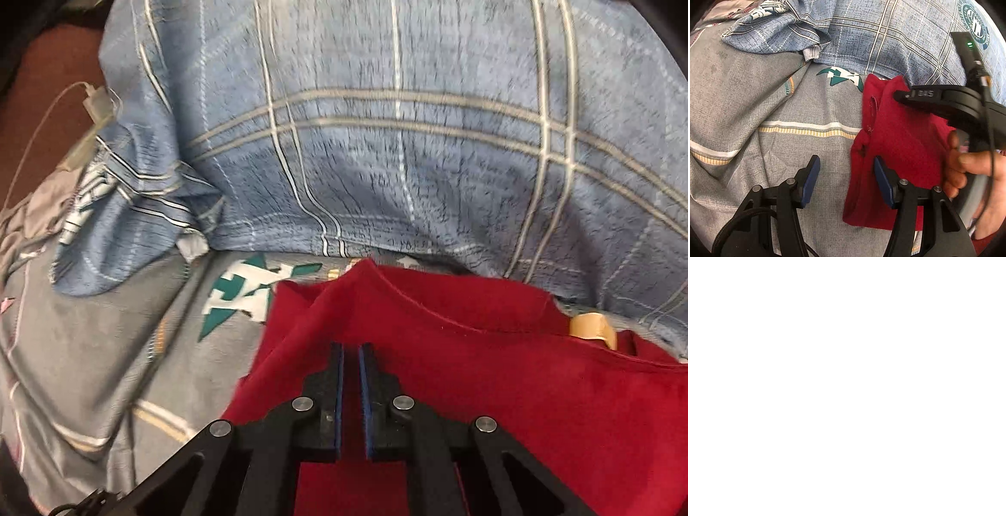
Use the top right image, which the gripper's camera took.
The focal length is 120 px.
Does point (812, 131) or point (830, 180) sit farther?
point (812, 131)

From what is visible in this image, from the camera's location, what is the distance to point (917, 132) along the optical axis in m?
0.138

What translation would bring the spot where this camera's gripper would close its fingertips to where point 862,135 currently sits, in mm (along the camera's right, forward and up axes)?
(18, 4, 28)

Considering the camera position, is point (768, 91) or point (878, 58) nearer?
point (768, 91)

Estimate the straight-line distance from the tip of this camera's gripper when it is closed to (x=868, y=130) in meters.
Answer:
0.044

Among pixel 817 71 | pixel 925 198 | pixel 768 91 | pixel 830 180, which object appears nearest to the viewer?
pixel 925 198

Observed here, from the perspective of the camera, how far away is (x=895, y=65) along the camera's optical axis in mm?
214

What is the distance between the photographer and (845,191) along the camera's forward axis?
0.109 metres

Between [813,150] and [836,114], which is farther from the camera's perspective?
[836,114]

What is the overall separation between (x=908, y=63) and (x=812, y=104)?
0.204 meters

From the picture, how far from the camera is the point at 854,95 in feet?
0.602

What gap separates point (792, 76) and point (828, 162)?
0.500ft

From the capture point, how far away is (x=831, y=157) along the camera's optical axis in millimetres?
126

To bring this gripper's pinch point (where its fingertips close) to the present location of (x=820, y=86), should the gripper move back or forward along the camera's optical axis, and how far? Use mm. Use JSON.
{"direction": "forward", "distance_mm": 51}

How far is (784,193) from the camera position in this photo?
0.201 ft

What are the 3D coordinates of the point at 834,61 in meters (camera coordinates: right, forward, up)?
(-0.025, 0.233, 0.149)

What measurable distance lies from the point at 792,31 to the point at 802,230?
0.287 m

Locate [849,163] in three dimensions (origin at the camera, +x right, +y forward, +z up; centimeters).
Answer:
(0.3, 12.5, -3.5)

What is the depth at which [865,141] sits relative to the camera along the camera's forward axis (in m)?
0.129

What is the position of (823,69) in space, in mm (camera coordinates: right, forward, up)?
(-41, 204, 111)

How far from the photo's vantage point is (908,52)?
184mm

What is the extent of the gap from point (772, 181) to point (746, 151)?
4.4 centimetres

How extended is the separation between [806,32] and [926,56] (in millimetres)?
243

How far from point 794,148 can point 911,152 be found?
0.426 ft

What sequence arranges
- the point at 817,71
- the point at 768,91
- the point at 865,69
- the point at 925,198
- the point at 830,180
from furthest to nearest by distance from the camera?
the point at 865,69 → the point at 817,71 → the point at 768,91 → the point at 830,180 → the point at 925,198

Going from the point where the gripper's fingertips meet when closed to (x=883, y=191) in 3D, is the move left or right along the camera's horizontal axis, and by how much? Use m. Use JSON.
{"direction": "right", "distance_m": 0.028}

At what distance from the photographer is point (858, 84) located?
19.8 centimetres
